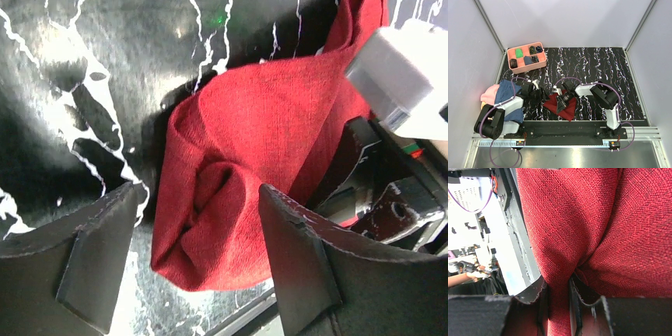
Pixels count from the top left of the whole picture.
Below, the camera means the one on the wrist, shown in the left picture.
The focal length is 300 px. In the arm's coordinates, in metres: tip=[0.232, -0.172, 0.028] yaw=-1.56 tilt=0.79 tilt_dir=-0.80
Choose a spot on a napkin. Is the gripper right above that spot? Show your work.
Napkin: at (262, 118)
Spot straight below the gripper: (191, 188)
Error right in the picture ≈ 0.050 m
Error up in the picture ≈ 0.028 m
Picture right, in the arm's axes = (cos(yaw), sin(yaw)) = (cos(-1.56), sin(-1.56)) = (0.011, -1.000)
Picture up, in the arm's axes = (-sin(yaw), cos(yaw)) = (1.000, 0.011)
Move = error right * picture right + error up * picture up = 0.050 * (0.011, -1.000) + 0.028 * (1.000, 0.011) = (0.029, -0.050) m
New position = tip + move = (0.232, -0.172) + (0.029, -0.050) = (0.261, -0.222) m
Length of the move = sqrt(0.029^2 + (-0.050)^2) = 0.058 m
Lined up (within 0.02 m)? 0.058 >= 0.02, so no
